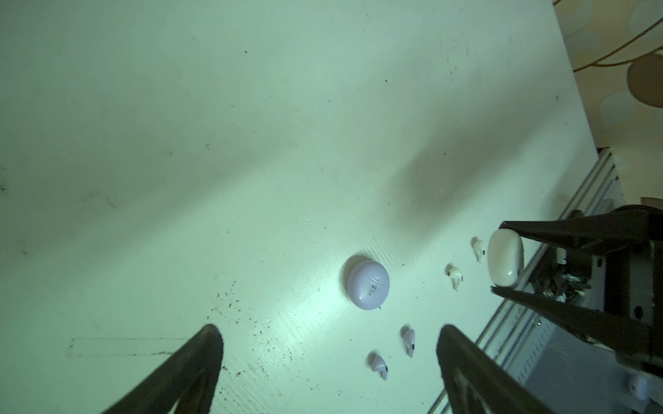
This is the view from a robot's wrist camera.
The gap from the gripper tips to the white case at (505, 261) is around seventeen centimetres.
